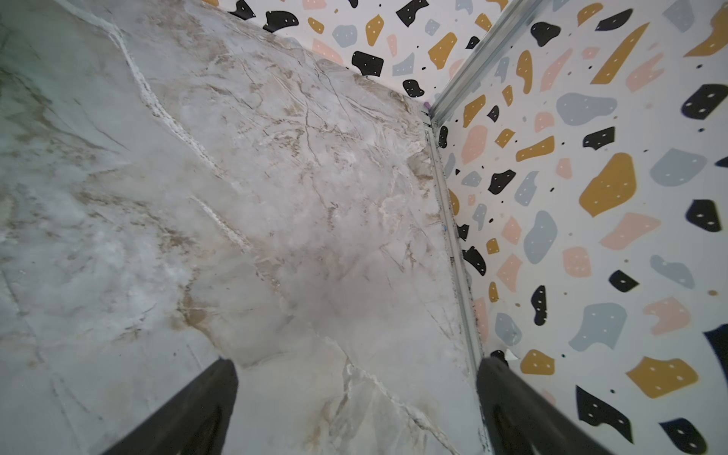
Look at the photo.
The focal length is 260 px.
camera to the point at (152,174) distance pls
(in millimeters) 222
From where this photo was taken, how far away is the point at (72,408), in millimeters? 150
Tell which is farther away: the point at (78,328) or the point at (551,226). point at (551,226)
Depth to the point at (114,394), please. (in millimeters) 159
Tell me how far into the scene the point at (88,380) sits, measured from the camera. (in millimeters) 157
Depth of the point at (474,375) from the viewer, in millimeters? 282
Based on this photo, what's the distance between the point at (78,328) and the point at (551,226), in millimeters? 448
